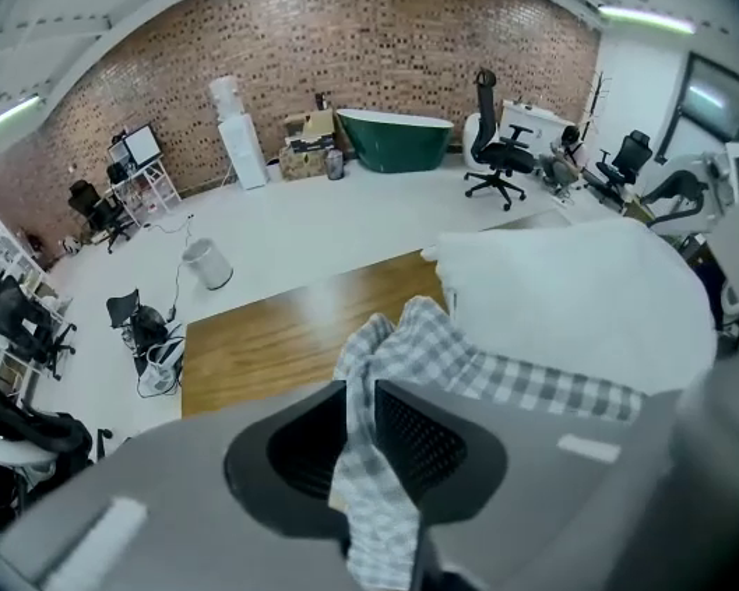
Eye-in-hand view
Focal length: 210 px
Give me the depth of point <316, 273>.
Around 137.3 cm.
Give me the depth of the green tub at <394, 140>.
Around 185.1 cm.
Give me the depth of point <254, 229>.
Around 169.4 cm.
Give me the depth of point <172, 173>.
Around 197.2 cm.
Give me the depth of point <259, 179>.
Around 209.6 cm.
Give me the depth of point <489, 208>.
Around 172.6 cm.
